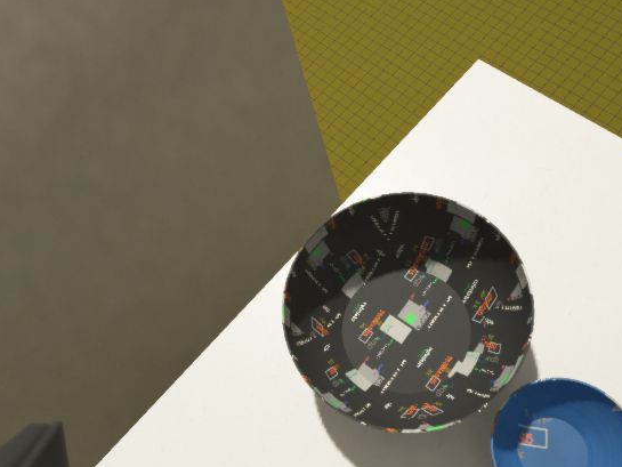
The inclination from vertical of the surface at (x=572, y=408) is 36 deg.
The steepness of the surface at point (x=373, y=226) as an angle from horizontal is 70 deg.
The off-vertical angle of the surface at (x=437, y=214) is 10 deg.
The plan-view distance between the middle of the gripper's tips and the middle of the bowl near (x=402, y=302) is 9.2 cm.
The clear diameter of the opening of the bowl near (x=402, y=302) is 14.9 cm.
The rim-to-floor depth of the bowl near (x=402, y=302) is 6.7 cm.
